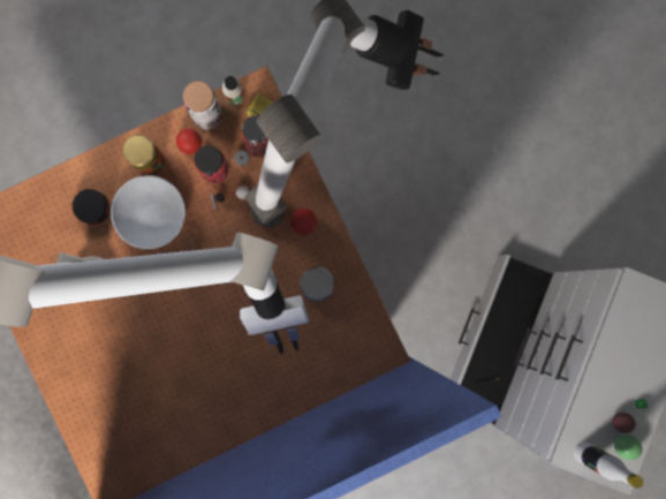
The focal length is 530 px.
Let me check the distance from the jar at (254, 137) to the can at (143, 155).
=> 0.26 m or so.
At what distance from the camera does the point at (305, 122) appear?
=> Its depth is about 0.77 m.
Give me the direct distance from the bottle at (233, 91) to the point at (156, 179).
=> Around 0.28 m.
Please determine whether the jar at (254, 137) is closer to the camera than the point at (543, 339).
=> Yes.
